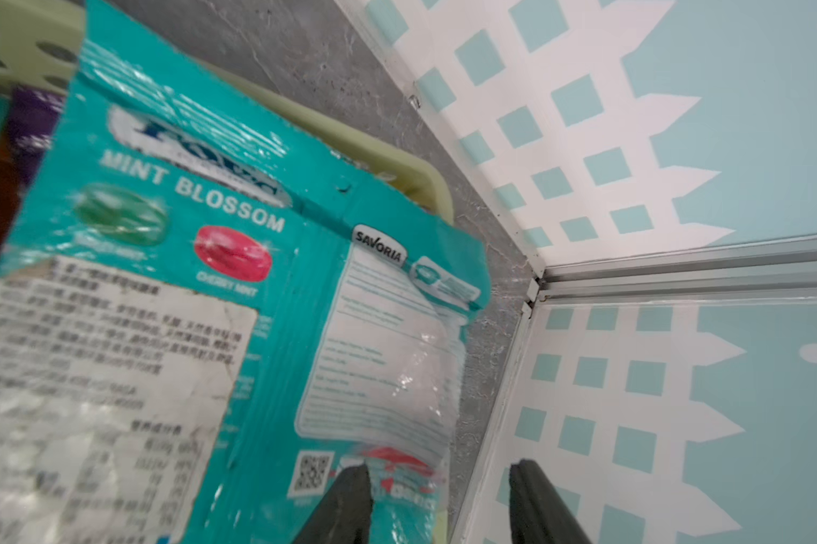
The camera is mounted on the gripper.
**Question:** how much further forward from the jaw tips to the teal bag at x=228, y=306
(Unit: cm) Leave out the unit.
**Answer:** 1.9

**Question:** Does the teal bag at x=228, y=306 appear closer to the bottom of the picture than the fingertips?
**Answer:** no

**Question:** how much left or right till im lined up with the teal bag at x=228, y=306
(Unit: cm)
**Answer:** left 5.6

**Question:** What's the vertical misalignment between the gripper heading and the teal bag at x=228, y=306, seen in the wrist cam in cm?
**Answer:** up 4.2

